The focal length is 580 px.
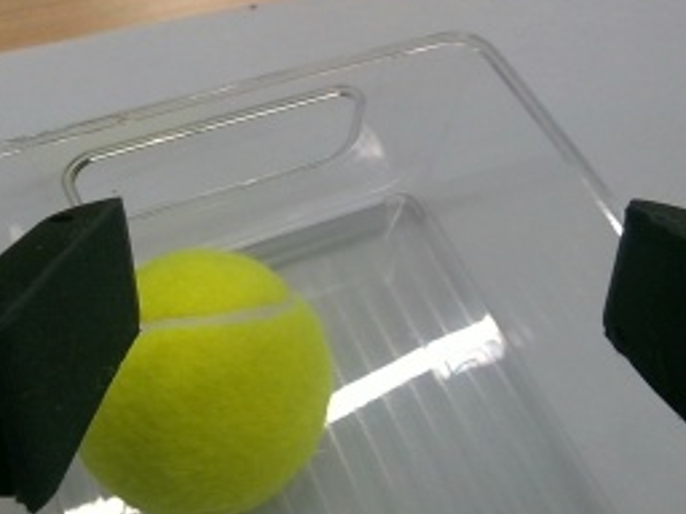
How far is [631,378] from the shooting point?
20.3cm

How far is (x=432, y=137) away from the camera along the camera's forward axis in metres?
0.250

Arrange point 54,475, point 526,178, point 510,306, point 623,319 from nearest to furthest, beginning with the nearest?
point 54,475
point 623,319
point 510,306
point 526,178

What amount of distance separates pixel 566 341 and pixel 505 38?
0.161m

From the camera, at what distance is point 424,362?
19.6 centimetres

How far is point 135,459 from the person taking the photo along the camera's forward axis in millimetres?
129

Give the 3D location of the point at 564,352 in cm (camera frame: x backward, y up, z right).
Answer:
(-20.5, -3.4, 7.8)

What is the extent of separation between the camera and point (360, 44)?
277 millimetres

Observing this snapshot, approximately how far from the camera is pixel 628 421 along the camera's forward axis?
195 millimetres

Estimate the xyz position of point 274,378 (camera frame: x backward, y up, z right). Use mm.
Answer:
(-133, -28, -16)

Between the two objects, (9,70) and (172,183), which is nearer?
(172,183)

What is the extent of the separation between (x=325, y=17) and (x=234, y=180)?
0.358 feet

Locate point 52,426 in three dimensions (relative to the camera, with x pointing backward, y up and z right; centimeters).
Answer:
(-7.4, -2.2, -3.8)

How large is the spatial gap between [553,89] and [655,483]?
0.177 metres

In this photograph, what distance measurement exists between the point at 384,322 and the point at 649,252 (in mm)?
119

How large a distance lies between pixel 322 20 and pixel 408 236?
0.127 meters

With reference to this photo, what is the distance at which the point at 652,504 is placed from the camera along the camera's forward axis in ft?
0.594

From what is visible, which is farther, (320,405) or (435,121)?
(435,121)

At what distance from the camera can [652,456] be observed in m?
0.189

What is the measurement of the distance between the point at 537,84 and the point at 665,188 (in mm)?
75

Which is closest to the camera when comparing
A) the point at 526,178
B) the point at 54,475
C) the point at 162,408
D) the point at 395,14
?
the point at 54,475

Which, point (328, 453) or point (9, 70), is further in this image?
point (9, 70)

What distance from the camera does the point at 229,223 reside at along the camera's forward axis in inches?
8.47
